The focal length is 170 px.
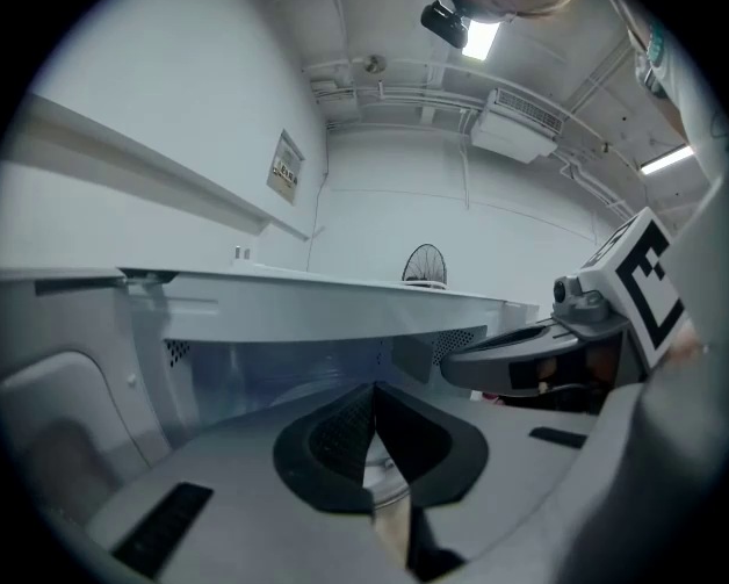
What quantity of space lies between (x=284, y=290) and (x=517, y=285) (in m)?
2.505

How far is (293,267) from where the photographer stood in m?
1.738

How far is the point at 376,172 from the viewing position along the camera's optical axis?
1.886 m

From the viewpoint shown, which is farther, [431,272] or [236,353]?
[431,272]

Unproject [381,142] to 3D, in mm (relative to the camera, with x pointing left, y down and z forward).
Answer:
(-206, -1935, 1845)

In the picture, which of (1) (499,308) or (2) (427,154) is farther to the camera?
(2) (427,154)

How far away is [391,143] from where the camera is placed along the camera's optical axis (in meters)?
1.829

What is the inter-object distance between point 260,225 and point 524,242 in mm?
2899

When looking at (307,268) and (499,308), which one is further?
(307,268)

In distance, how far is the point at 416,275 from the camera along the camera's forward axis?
1642 mm

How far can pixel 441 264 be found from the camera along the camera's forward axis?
157.0 cm

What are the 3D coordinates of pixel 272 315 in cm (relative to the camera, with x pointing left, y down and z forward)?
(4.4, 1.1, 7.8)

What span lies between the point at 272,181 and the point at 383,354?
1.523 meters

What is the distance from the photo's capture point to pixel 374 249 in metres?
1.902

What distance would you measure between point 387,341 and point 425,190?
2.066 m

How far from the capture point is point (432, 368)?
248mm

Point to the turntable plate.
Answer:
(301, 393)

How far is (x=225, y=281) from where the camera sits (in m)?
0.066
